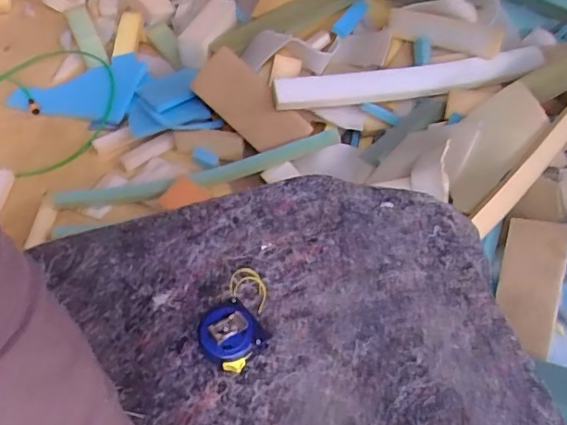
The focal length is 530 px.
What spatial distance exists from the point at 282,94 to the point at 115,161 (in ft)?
1.71

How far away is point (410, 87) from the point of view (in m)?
1.33

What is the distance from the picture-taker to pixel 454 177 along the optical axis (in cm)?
110.5

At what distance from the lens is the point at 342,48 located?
55.47 inches

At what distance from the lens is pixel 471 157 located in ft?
3.61

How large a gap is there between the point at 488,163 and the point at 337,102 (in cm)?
41.5

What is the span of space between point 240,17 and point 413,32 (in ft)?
2.21

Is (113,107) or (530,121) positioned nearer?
(530,121)

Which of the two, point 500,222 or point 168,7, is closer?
point 500,222

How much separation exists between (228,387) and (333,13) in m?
1.22

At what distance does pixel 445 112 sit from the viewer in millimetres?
1331

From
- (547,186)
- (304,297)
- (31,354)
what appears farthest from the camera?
(547,186)

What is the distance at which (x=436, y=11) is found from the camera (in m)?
1.31

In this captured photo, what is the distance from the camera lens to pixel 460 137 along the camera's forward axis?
43.20 inches

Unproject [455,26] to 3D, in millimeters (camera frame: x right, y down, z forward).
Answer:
(423, -459, 1302)

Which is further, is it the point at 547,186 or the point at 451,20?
the point at 451,20

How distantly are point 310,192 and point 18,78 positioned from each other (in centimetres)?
150.4

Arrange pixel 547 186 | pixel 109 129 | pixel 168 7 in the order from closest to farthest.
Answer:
pixel 547 186
pixel 109 129
pixel 168 7

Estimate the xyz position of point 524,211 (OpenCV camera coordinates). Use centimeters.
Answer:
(48.0, -0.3, 105.1)

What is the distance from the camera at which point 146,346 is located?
19.58 inches

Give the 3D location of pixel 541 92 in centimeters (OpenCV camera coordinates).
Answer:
(59.4, -27.6, 121.8)

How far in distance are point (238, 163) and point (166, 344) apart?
910mm

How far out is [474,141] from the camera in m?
1.09
